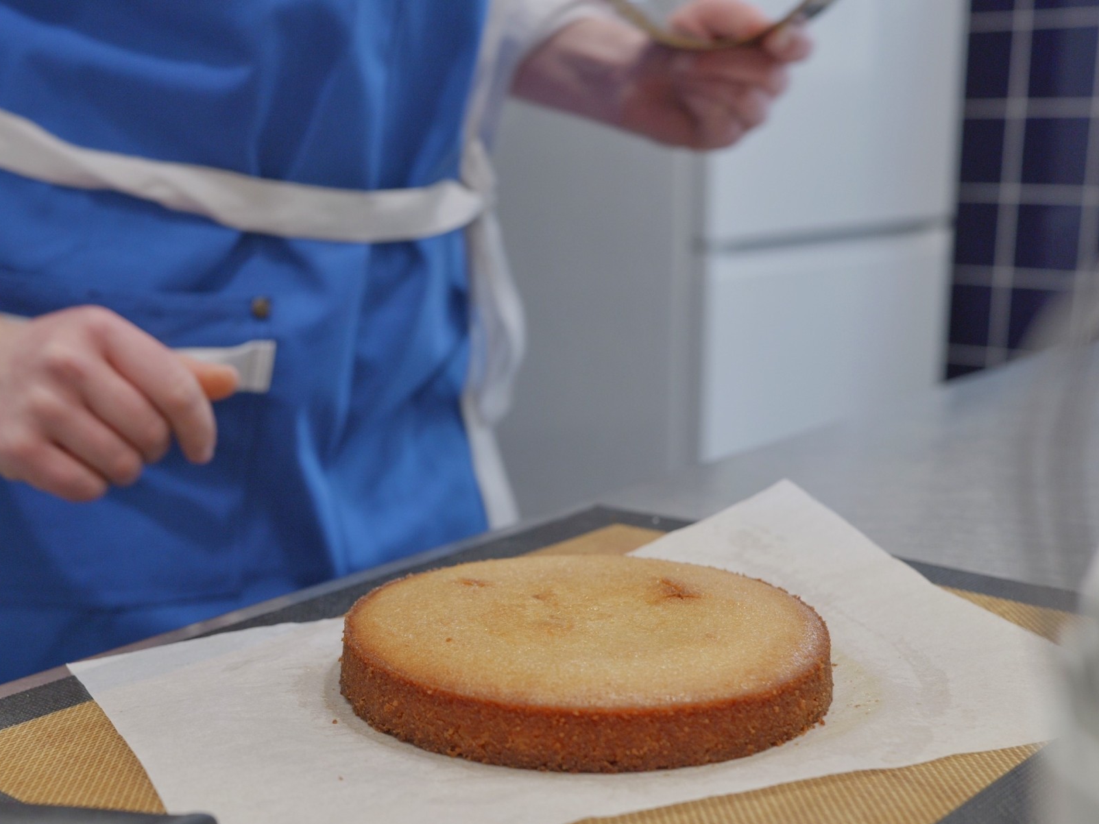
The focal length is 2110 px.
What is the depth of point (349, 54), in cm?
92.7
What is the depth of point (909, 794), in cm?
63.3
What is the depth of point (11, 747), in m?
0.69
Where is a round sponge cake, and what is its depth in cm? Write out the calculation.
Position in the image: (588, 661)
Edges: (341, 658), (828, 668)
Apparent size = sqrt((828 - 341)**2 + (668 - 658)**2) = 487 px
Real size ~ 16.0 cm
Distance from the camera = focal length * real size / apparent size = 2110 * 16.0 / 487 = 69.3 cm
